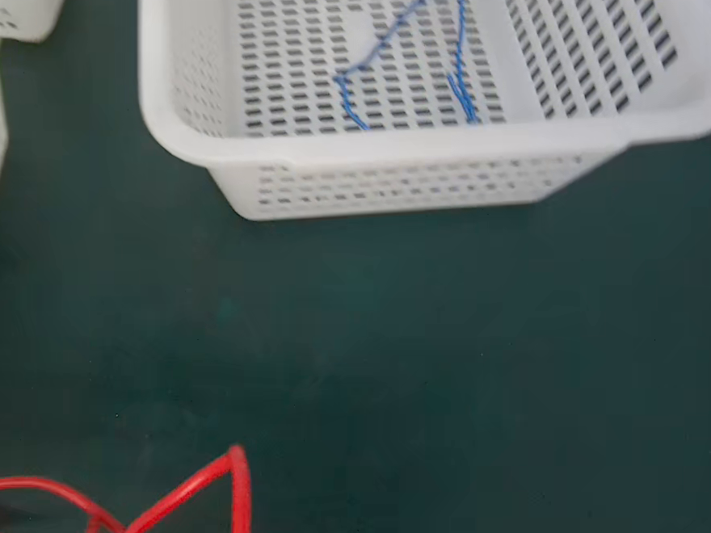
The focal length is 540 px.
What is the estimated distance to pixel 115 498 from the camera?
0.25 m

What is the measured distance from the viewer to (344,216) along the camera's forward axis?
13.61 inches

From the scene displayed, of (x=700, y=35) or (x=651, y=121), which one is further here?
(x=700, y=35)

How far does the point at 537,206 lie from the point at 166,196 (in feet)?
0.75

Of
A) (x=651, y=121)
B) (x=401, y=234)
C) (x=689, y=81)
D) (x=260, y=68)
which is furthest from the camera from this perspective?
(x=260, y=68)

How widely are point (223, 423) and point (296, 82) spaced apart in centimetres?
22.4

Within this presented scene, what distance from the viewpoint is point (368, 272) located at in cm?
33.0

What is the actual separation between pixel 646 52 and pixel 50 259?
1.103ft

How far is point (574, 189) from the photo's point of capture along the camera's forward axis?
379mm

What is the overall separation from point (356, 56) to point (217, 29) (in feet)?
0.32

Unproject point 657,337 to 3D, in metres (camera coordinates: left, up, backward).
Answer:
(-0.159, -0.039, -0.338)

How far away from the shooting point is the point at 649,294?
1.148ft

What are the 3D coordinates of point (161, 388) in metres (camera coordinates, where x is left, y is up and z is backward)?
(0.105, -0.062, -0.277)

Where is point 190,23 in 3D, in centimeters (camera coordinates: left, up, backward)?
(9.2, 12.4, -29.6)

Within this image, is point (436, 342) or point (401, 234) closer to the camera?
point (436, 342)

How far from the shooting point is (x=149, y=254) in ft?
1.02

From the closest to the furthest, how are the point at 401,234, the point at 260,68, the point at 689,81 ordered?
the point at 689,81 < the point at 401,234 < the point at 260,68

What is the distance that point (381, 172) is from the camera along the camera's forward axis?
0.936 ft

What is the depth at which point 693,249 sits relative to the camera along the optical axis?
14.55 inches

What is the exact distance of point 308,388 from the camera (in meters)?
0.29

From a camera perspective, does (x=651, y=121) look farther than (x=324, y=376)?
No

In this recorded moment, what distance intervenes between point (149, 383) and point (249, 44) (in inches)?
9.42

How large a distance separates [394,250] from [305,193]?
72mm
